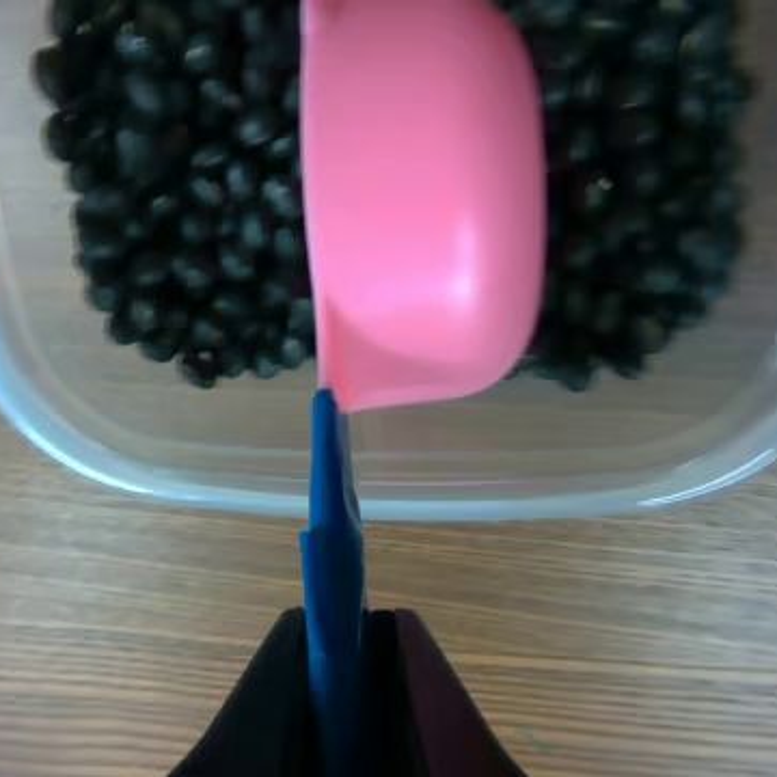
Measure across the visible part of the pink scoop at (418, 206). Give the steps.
Actual span: about 4.4 cm
Edges: (305, 206), (544, 206)
Span in pixels = 544 - 305 = 239 px
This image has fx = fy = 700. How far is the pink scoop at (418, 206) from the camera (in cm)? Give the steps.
Depth = focal length * actual span / span in pixels = 700 * 4.4 / 239 = 12.9 cm
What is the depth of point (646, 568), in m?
0.214
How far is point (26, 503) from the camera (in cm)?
23.8
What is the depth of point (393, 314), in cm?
12.7
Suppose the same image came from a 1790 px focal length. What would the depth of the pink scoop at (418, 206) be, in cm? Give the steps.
Depth = focal length * actual span / span in pixels = 1790 * 4.4 / 239 = 33.0 cm
